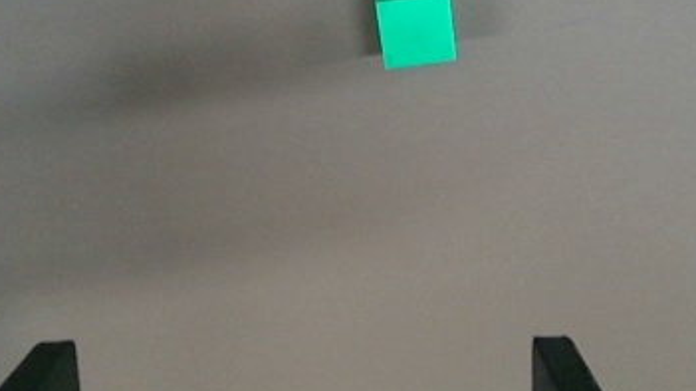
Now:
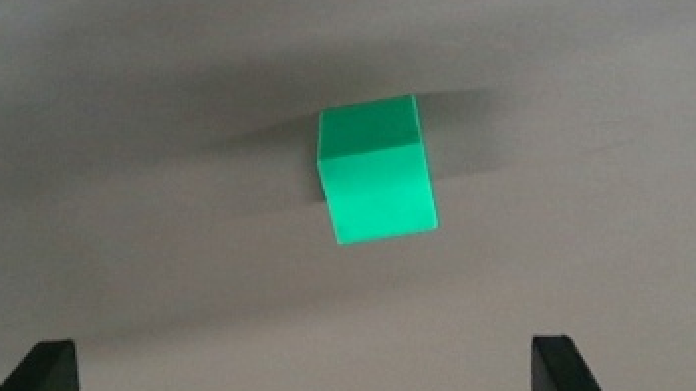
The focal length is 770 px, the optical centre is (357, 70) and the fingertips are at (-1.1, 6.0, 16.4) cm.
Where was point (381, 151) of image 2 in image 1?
out of view
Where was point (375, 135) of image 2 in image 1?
out of view
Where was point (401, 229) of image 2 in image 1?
[431, 58]
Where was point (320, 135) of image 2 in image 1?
out of view
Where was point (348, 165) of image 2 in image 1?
[395, 6]
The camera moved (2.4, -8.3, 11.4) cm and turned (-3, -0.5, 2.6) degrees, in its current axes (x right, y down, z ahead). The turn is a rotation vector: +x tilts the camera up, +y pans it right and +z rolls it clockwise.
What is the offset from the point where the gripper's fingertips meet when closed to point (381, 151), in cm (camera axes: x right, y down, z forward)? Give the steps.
In image 1: out of view, so can't triangulate
Depth by eye ≈ 25.6 cm
Right of the camera = (x − centre x) × depth / focal length = (381 − 357) × 25.6 / 770 = 0.8 cm
Down from the camera = (y − centre y) × depth / focal length = (151 − 70) × 25.6 / 770 = 2.7 cm
Offset = (right, down, depth) − fingertips = (0.8, 2.7, 25.6) − (-1.1, 6.0, 16.4) = (1.9, -3.3, 9.2) cm
Is that point where the fingertips would close? no
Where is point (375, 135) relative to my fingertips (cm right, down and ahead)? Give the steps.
In image 1: out of view, so can't triangulate
Depth by eye ≈ 26.4 cm
Right of the camera = (x − centre x) × depth / focal length = (375 − 357) × 26.4 / 770 = 0.6 cm
Down from the camera = (y − centre y) × depth / focal length = (135 − 70) × 26.4 / 770 = 2.2 cm
Offset = (right, down, depth) − fingertips = (0.6, 2.2, 26.4) − (-1.1, 6.0, 16.4) = (1.7, -3.8, 10.0) cm
Is that point where the fingertips would close? no
